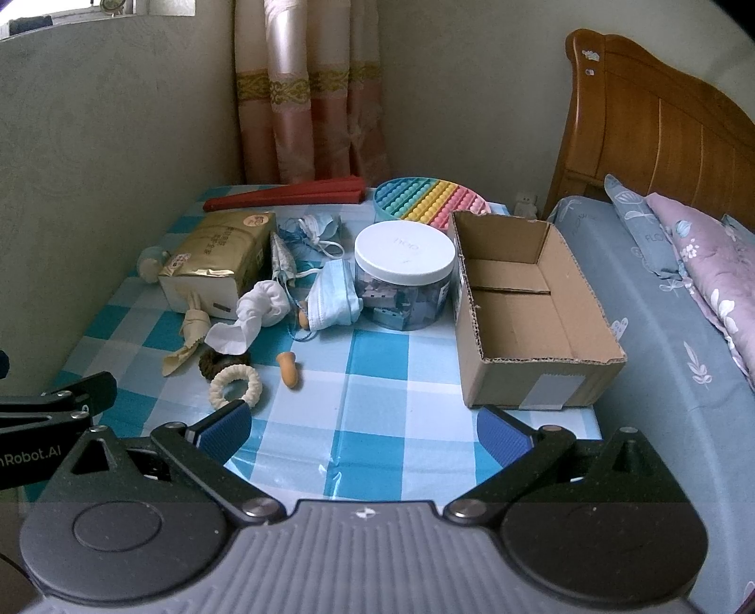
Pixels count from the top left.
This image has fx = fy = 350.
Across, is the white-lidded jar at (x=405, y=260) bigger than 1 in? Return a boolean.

True

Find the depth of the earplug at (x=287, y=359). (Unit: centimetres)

30.2 cm.

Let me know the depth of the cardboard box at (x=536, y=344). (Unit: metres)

0.336 m.

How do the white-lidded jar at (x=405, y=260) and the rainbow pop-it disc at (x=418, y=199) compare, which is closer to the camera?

The white-lidded jar.

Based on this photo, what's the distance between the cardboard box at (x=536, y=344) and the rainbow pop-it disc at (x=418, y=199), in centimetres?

32.4 cm.

